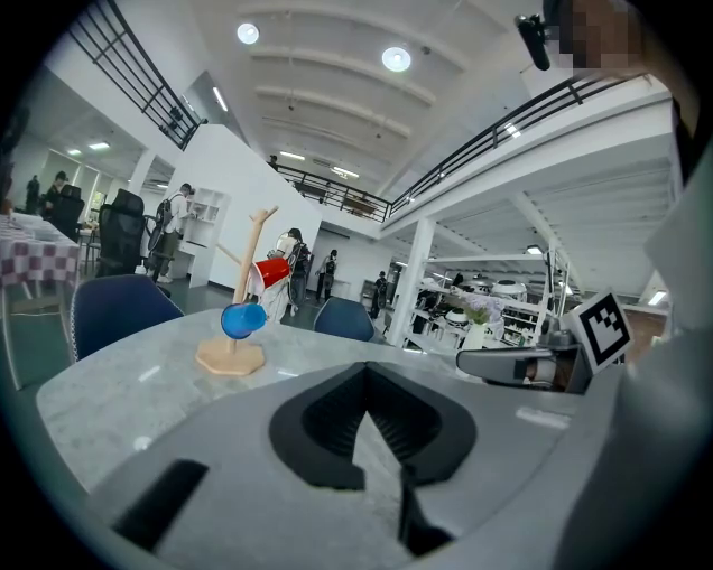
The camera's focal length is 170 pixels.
So how far is the spot at x=374, y=130 from the spot at x=410, y=156 in meters? Answer: 1.71 metres
i need the depth for the spot at x=502, y=204
Measure in meters. Answer: 1.85 metres
Quick one: depth of the spot at x=463, y=373 in meters? Answer: 0.54 metres
How far is the spot at x=463, y=373 from the spot at x=418, y=214 in meters? Answer: 3.10 metres
So is the spot at x=410, y=156 further from the camera than 9 metres, would you say? (Y/N) Answer: N
For this image, determine the depth of the spot at x=344, y=252. Measure in meters. Answer: 5.51 metres
Determine whether the spot at x=331, y=164 or the spot at x=374, y=130 is closer to the camera. Answer: the spot at x=374, y=130
